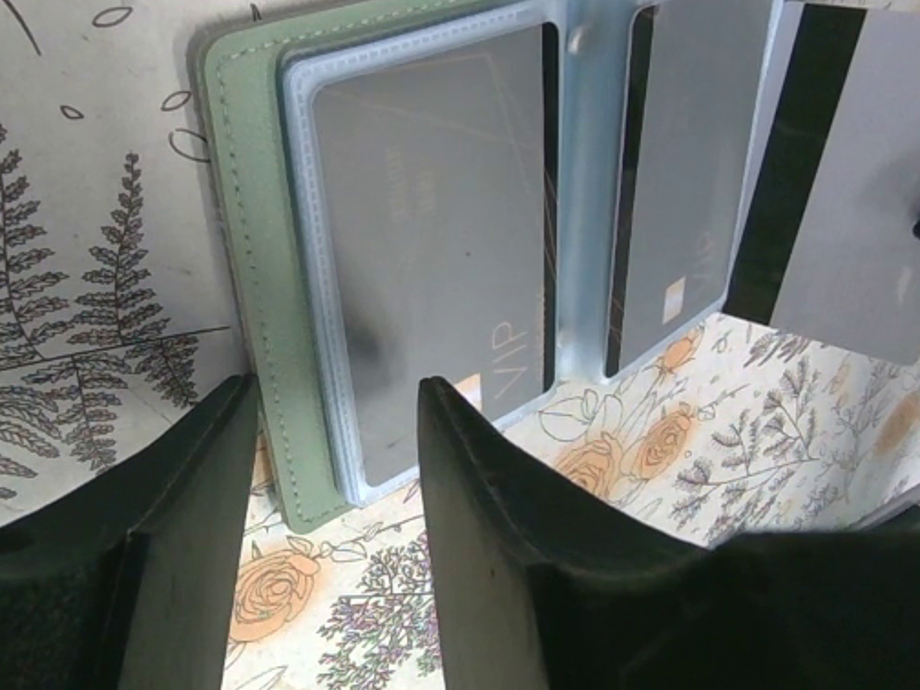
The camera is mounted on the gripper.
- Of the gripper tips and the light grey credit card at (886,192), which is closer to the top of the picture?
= the light grey credit card at (886,192)
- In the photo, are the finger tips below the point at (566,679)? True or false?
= false
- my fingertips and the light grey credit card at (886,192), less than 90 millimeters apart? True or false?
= false
